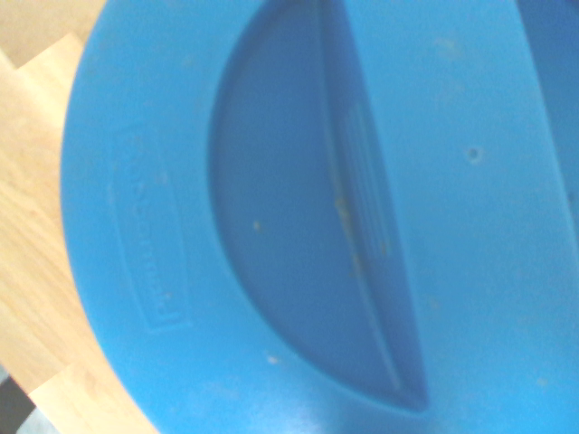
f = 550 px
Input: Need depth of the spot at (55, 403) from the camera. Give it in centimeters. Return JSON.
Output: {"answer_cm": 44.9}
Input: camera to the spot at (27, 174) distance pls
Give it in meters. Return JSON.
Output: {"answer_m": 0.419}
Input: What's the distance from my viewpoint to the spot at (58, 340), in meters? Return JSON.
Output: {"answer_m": 0.448}
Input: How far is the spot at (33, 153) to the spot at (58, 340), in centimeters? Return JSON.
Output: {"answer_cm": 15.2}
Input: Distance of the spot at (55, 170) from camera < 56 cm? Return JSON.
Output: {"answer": true}
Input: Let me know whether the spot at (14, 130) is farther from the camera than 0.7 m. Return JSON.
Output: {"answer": false}
